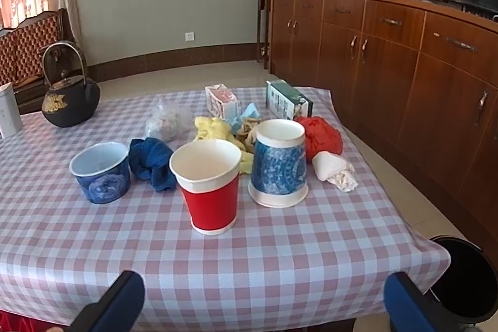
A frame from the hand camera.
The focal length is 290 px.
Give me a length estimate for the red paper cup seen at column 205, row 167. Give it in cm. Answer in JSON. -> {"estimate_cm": 9.5}
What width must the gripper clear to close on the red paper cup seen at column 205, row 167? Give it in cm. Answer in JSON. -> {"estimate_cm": 5.7}
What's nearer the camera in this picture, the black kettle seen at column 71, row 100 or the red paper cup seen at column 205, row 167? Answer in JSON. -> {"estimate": "red paper cup"}
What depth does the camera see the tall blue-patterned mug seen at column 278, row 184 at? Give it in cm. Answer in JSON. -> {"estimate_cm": 31.3}
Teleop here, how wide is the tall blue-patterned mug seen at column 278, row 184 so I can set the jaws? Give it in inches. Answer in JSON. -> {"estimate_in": 2.3}
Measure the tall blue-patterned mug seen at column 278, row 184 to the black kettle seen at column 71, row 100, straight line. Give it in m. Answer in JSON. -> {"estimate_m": 0.483}
